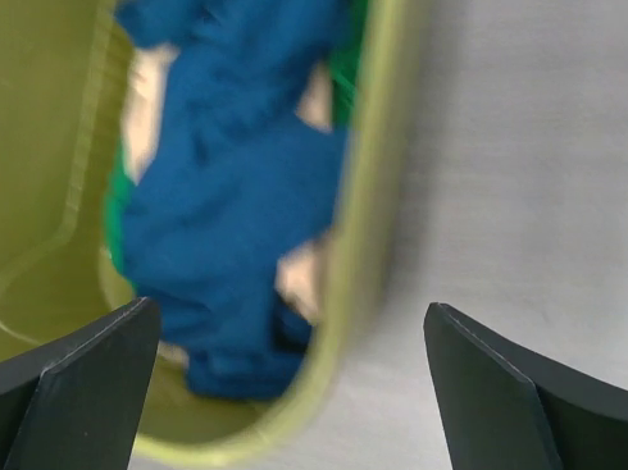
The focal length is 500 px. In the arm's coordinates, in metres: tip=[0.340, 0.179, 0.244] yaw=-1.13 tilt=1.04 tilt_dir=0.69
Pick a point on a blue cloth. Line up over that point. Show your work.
Blue cloth: pixel (237, 188)
Where the gripper would land: (355, 312)
Error right in the picture ≈ -0.080 m
Error up in the picture ≈ 0.069 m
Picture right, in the arm's axes = (cos(yaw), sin(yaw)) = (cos(-1.13), sin(-1.13)) = (0.427, -0.904)
Picture up, in the arm's axes = (-sin(yaw), cos(yaw)) = (0.904, 0.427)
Move = error right * picture right + error up * picture up = -0.080 * (0.427, -0.904) + 0.069 * (0.904, 0.427) = (0.028, 0.102) m
Goal = tip + move = (0.340, 0.179) + (0.028, 0.102) = (0.368, 0.281) m
Distance to move = sqrt(0.028^2 + 0.102^2) = 0.106 m
Lined up to begin with (within 0.02 m)? 0.106 >= 0.02, so no
